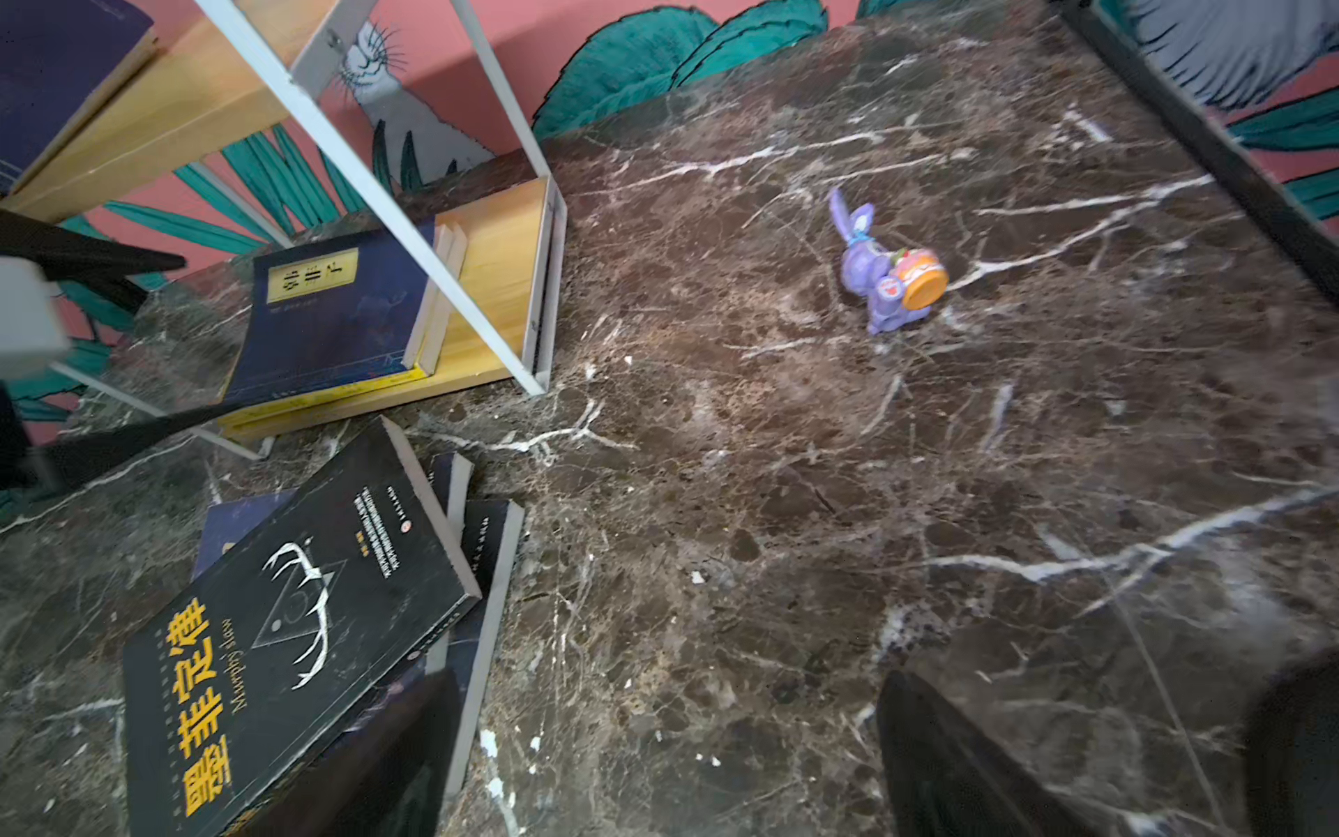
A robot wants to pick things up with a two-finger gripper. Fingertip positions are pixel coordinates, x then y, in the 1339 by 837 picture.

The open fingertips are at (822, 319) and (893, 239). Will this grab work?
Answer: Yes

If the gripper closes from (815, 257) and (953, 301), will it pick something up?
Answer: Yes

